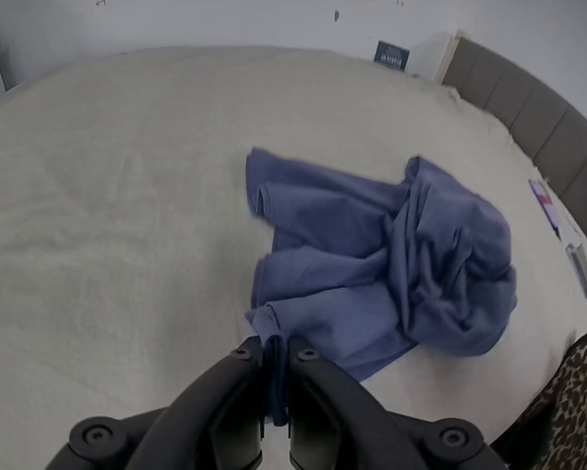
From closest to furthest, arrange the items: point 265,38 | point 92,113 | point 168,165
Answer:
1. point 168,165
2. point 92,113
3. point 265,38

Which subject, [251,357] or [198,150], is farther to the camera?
[198,150]

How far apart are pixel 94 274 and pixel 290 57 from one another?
0.799m

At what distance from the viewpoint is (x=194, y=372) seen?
0.472ft

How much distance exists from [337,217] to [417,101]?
1.989 feet

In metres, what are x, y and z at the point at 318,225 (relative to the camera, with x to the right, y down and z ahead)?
(0.022, -0.009, 0.216)

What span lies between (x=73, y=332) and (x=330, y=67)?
82.8 centimetres

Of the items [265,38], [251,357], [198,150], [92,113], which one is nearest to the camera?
[251,357]

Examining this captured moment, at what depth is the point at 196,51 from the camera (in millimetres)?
607

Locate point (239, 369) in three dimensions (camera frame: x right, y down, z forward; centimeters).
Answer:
(-1.9, 5.0, 7.9)

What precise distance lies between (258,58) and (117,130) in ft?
1.627

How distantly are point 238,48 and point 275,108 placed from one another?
546 mm

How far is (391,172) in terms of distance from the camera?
321 millimetres

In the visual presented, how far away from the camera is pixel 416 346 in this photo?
187 millimetres

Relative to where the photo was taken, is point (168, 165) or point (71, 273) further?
point (168, 165)

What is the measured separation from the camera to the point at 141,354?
0.140m

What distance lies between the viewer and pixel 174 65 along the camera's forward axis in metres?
0.476

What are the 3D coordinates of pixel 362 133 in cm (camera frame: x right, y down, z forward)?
(11.5, -16.6, 37.0)

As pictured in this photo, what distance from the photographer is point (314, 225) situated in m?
0.216

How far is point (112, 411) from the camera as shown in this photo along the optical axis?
0.109m

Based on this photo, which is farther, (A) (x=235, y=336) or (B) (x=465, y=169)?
(B) (x=465, y=169)

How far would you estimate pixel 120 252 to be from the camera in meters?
0.180

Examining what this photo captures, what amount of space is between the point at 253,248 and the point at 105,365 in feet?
0.521
